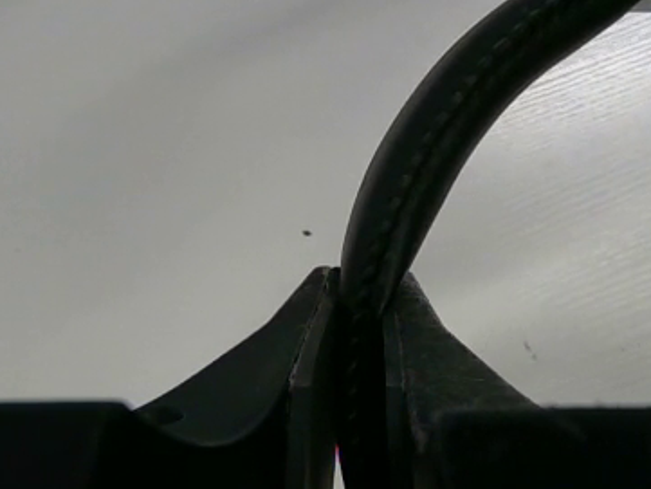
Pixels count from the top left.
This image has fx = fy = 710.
**From where this photo was taken, how far away is the spot at (45, 379)?**
45.0 centimetres

**Find the distance between the spot at (574, 157) and the camera.**
39.2 centimetres

**Where along the depth axis is the spot at (237, 336), counting from the camera?**
42.7 centimetres

**Depth to the spot at (109, 235), please.**
44.9 centimetres

**Which of the two, the spot at (397, 179) or the spot at (615, 305), is further from the camera?**
the spot at (615, 305)

**At what distance from the camera does the spot at (545, 280) appear?**
39.2 centimetres

